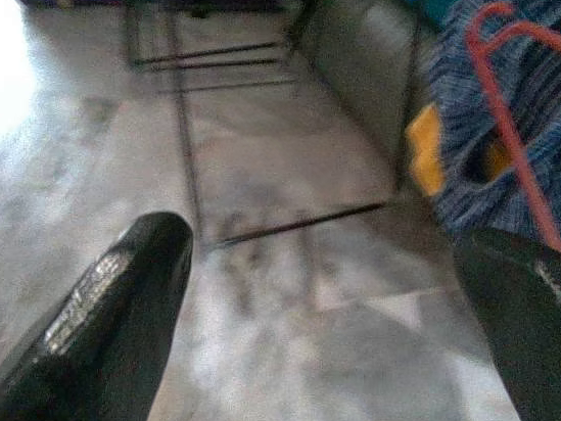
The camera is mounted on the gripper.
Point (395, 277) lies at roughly 39.7 inches from the camera.
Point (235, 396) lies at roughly 30.6 inches from the camera.
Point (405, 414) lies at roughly 31.6 inches from the camera.
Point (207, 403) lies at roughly 30.1 inches from the camera.
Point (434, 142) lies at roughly 26.4 inches from the camera.
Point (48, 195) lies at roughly 39.9 inches from the camera.
